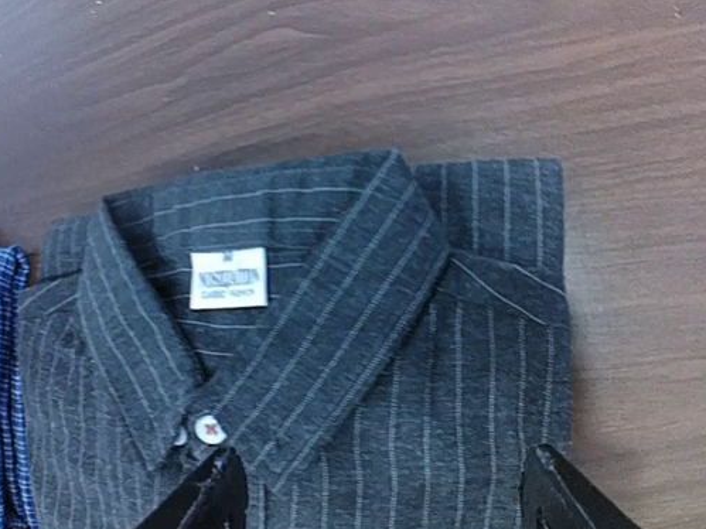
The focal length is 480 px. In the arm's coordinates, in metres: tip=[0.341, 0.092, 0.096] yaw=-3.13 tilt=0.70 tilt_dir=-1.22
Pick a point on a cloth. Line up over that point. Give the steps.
Cloth: at (384, 399)
Where the gripper would land: (435, 426)
Gap right in the picture ≈ -0.016 m
Gap up in the picture ≈ 0.010 m
Picture right, in the arm's axes = (cos(yaw), sin(yaw)) = (cos(-3.13), sin(-3.13)) = (-1.000, -0.012)
Picture up, in the arm's axes = (-sin(yaw), cos(yaw)) = (0.012, -1.000)
Move = gap right × picture right + gap up × picture up = -0.016 × (-1.000, -0.012) + 0.010 × (0.012, -1.000) = (0.016, -0.010) m
Goal = tip + move = (0.341, 0.092) + (0.016, -0.010) = (0.357, 0.082) m
Distance to move = √(0.016² + (-0.010)²) = 0.019 m
Lined up already (within 0.02 m)? 0.019 < 0.02, so yes
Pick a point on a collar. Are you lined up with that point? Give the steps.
Collar: at (327, 337)
Where the gripper would land: (435, 426)
Gap right in the picture ≈ -0.032 m
Gap up in the picture ≈ 0.031 m
Picture right, in the arm's axes = (cos(yaw), sin(yaw)) = (cos(-3.13), sin(-3.13)) = (-1.000, -0.012)
Picture up, in the arm's axes = (-sin(yaw), cos(yaw)) = (0.012, -1.000)
Move = gap right × picture right + gap up × picture up = -0.032 × (-1.000, -0.012) + 0.031 × (0.012, -1.000) = (0.032, -0.031) m
Goal = tip + move = (0.341, 0.092) + (0.032, -0.031) = (0.373, 0.061) m
Distance to move = √(0.032² + (-0.031)²) = 0.045 m
Lined up (within 0.02 m)? 0.045 ≥ 0.02, so no
